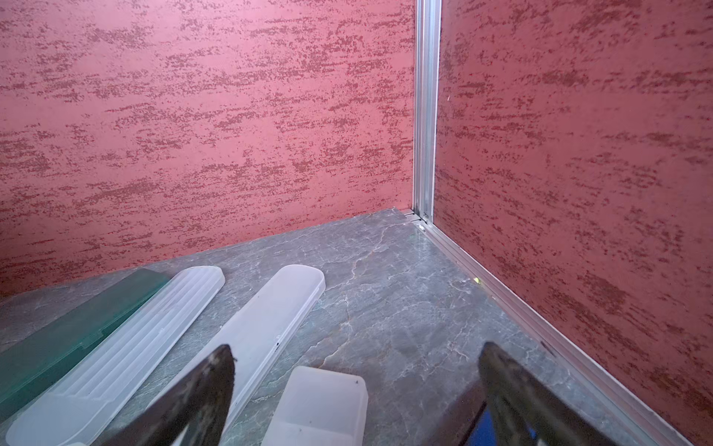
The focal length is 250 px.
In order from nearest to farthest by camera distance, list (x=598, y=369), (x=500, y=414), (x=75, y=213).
(x=500, y=414), (x=598, y=369), (x=75, y=213)

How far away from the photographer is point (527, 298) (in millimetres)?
353

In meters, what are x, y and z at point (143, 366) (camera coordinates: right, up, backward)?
(-0.211, -0.139, -0.252)

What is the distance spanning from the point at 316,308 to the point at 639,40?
383 mm

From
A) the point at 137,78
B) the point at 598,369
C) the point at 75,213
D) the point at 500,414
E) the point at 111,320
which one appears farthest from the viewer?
the point at 75,213

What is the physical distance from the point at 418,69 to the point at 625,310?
42.7cm

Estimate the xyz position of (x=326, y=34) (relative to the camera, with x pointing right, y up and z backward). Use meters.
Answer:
(-0.041, 0.281, -0.409)

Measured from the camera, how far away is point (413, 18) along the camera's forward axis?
0.436 meters

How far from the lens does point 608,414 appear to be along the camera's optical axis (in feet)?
0.642

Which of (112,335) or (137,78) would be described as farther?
(137,78)

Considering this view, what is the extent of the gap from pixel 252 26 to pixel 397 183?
14.23 inches

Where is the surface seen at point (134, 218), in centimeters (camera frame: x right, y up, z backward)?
(-38.2, 0.1, -43.6)

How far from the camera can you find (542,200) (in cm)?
30.4

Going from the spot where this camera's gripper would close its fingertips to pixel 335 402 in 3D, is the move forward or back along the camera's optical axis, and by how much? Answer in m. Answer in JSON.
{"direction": "forward", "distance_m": 0.103}

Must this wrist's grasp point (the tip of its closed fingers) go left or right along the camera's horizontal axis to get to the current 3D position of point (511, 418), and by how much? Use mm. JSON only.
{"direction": "right", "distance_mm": 47}

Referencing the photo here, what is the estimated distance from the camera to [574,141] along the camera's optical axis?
10.12 inches

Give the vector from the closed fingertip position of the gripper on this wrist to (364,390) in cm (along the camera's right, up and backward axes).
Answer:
(0.9, -8.0, -11.0)

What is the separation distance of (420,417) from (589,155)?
27.9 centimetres

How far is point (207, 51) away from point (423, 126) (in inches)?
15.01

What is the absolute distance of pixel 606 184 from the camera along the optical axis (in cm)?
23.8

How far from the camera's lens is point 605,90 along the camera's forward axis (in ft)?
0.738

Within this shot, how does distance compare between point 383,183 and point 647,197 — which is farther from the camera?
point 383,183

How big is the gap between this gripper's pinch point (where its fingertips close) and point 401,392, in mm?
165

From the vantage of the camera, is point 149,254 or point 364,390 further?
point 149,254

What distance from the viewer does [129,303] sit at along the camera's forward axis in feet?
1.069

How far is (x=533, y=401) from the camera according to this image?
0.067m

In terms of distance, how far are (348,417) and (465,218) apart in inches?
14.41
